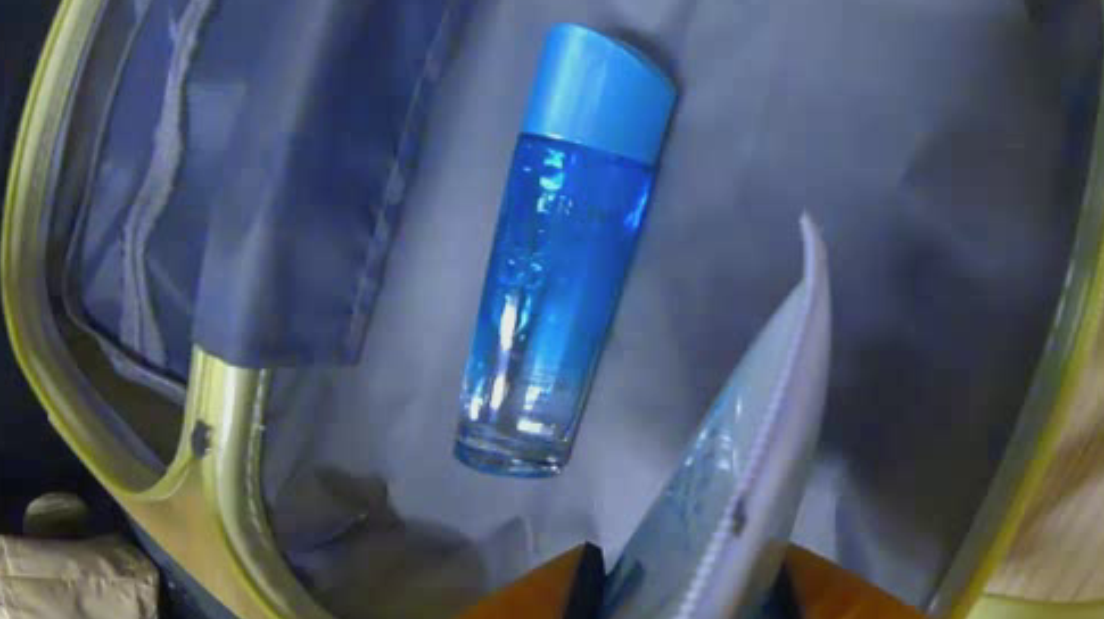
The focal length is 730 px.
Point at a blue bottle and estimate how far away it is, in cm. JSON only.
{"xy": [595, 124], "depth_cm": 20.7}
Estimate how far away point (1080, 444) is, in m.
0.192
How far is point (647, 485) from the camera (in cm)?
22.0
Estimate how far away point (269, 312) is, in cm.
20.4
